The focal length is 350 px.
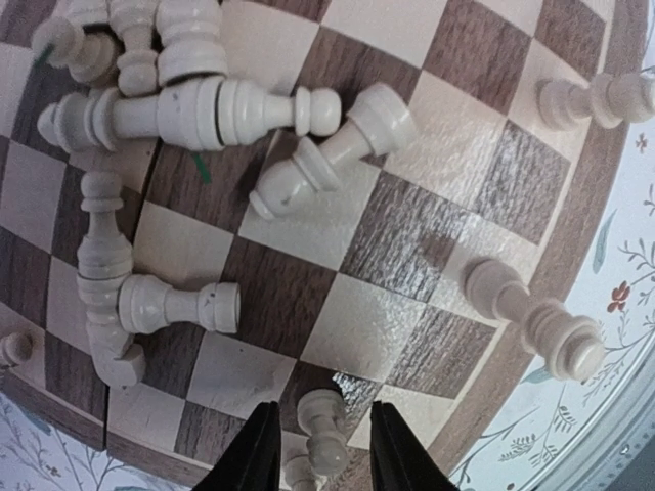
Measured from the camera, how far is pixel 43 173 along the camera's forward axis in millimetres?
84

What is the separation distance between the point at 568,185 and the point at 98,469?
0.27 meters

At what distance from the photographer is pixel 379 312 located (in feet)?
0.33

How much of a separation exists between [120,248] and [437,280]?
90 millimetres

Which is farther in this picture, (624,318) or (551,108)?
(624,318)

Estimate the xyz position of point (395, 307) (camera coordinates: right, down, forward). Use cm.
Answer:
(2.1, 2.0, 10.0)

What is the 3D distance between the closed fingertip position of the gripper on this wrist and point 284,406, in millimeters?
19

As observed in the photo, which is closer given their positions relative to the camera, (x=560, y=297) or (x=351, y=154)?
(x=351, y=154)

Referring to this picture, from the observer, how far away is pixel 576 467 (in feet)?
0.56

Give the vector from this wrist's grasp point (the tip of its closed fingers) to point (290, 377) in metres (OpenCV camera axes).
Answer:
(-0.011, -0.009, 0.010)

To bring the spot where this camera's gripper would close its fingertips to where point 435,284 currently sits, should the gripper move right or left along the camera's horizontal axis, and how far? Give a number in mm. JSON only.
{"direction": "right", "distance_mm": 32}

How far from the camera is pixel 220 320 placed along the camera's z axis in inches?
3.28

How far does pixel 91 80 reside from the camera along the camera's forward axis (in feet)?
0.24

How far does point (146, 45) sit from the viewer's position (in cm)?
6.9

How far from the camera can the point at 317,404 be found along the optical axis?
0.332 feet

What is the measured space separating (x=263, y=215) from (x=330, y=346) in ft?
0.15

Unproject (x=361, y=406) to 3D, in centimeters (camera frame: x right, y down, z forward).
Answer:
(1.2, 5.6, 10.8)

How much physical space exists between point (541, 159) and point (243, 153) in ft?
0.29

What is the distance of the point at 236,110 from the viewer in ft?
0.23

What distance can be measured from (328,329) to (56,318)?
0.09 meters

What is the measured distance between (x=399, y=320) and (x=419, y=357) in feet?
0.05

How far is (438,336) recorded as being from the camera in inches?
4.10

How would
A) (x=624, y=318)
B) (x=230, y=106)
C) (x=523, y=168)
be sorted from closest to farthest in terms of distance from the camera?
(x=230, y=106), (x=523, y=168), (x=624, y=318)

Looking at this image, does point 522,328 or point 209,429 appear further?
point 209,429

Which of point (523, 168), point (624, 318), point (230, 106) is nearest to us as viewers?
point (230, 106)

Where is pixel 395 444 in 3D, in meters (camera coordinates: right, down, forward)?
(0.016, 0.046, 0.069)

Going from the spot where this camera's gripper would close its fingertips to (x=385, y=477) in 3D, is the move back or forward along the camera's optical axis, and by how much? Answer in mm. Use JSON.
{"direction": "back", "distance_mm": 17}
